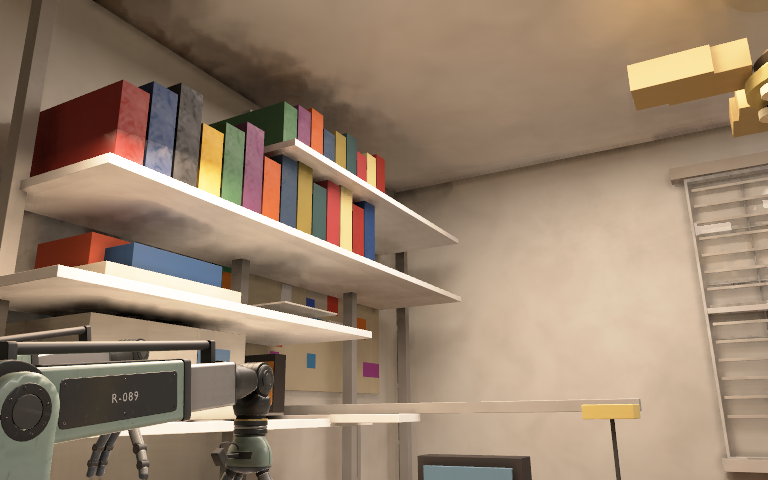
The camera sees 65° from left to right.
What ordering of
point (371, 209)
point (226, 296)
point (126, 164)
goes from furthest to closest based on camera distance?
point (371, 209)
point (226, 296)
point (126, 164)

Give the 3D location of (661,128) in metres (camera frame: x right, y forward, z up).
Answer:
(1.608, 3.513, 0.646)

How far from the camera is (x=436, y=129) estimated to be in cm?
349.2

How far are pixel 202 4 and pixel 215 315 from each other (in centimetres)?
125.3

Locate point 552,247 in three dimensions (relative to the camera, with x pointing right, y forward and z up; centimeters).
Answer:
(106.0, 381.4, -4.7)

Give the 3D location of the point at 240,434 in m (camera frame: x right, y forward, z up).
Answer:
(-0.250, 1.057, -0.339)

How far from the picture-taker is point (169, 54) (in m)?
2.692

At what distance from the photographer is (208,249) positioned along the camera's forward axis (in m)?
2.479

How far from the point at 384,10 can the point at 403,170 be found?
169.3cm

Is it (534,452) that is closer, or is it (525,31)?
(525,31)

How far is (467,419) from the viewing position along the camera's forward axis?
381.9cm

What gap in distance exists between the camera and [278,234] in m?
2.284

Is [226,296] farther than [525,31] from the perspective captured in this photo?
No

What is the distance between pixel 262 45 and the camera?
2.677 meters

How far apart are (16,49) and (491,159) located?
268.8 centimetres

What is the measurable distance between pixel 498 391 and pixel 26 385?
343.7 centimetres

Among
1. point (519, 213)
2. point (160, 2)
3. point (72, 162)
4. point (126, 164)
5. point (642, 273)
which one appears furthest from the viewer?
point (519, 213)

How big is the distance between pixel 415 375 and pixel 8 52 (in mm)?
2937

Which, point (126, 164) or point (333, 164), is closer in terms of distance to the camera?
point (126, 164)

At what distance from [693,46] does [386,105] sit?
146.9 cm

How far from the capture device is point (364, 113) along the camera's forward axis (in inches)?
129.74

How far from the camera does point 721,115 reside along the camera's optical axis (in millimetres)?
3366

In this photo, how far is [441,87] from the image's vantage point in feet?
9.977
